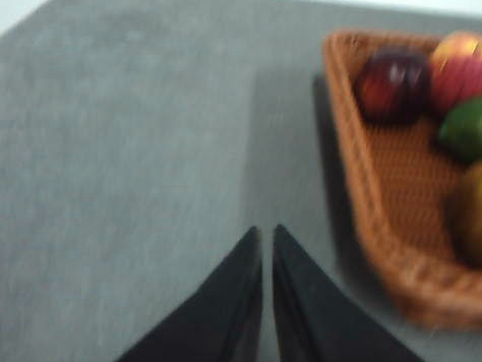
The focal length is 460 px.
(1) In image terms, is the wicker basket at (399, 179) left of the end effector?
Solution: No
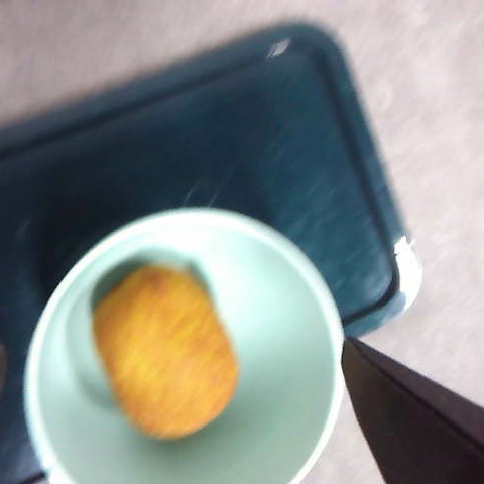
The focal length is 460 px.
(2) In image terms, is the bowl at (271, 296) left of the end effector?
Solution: No
